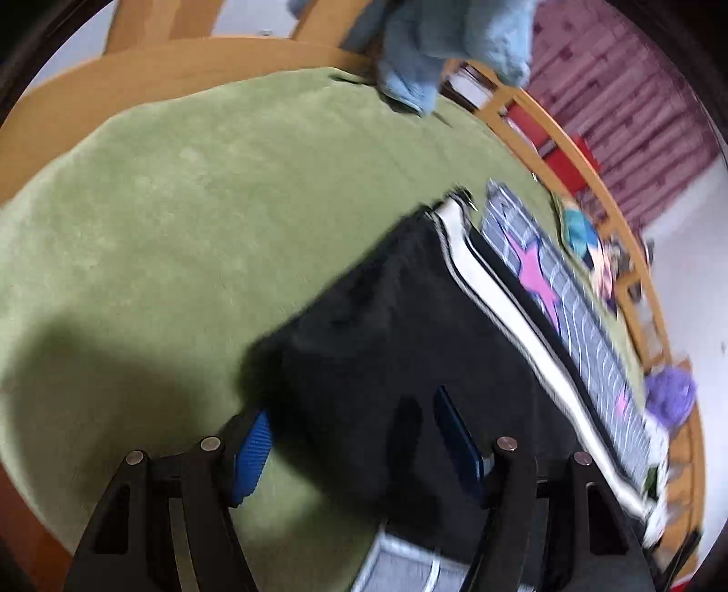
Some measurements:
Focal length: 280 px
depth at point 573,208:
0.685m.
point 344,169 distance from viewpoint:
0.211m.
point 233,369 vs point 305,274 nearer camera:
Point 233,369.
camera-nearest of point 539,300 and point 258,364:
Point 258,364.
